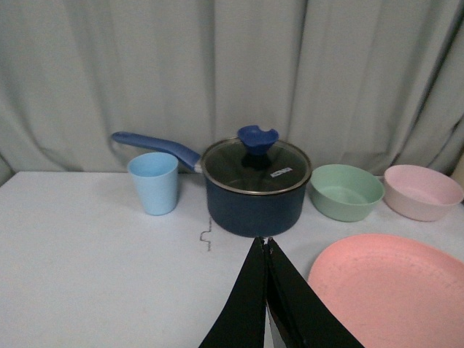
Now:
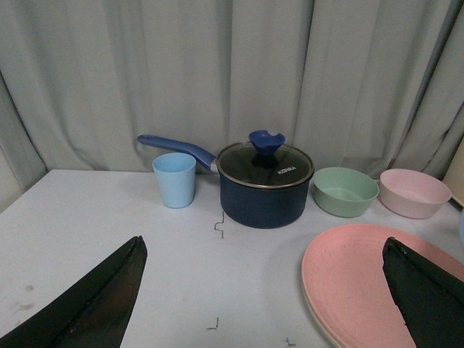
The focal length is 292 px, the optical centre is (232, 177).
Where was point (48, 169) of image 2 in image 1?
[14, 171]
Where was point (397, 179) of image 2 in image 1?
[404, 177]
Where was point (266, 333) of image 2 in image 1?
out of view
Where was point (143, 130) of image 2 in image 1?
[118, 126]
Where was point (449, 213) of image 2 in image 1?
[461, 214]
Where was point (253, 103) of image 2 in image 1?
[242, 95]
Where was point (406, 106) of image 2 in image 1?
[414, 96]
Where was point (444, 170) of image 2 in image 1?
[454, 163]
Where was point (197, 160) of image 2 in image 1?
[179, 161]
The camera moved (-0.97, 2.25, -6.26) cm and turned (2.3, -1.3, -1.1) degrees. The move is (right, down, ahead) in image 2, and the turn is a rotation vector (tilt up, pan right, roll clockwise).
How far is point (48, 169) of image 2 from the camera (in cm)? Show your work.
Match in image 1: (14, 171)
Lens distortion: small
With the camera's turn undone = (14, 171) rotated by (-2.3, 1.3, 1.1) degrees = (24, 179)
Parallax in x = 24 - 48 = -24 px
Pixels from centre = 24 - 232 = -208 px
Depth = (focal length * move right - pixels from centre * move ahead) / parallax = (292 * (-0.97) - (-208) * (-6.26)) / (-24) = (-283.24 - 1302.08) / (-24) = -1585.32 / (-24) = 66.1 cm
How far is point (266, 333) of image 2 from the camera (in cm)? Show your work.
Match in image 1: out of view, so can't triangulate
Estimated depth ≈ 33.5 cm
